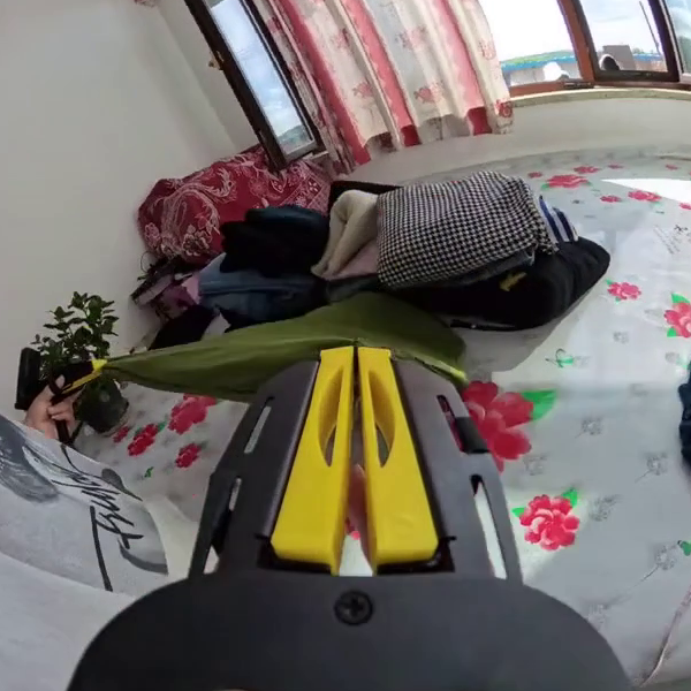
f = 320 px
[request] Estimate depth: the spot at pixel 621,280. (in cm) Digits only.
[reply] 62.8
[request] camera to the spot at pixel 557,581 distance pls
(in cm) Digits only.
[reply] 28.3
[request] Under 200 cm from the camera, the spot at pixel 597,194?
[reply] Yep
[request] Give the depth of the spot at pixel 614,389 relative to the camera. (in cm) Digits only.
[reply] 44.4
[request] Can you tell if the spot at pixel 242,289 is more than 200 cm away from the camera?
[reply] Nope
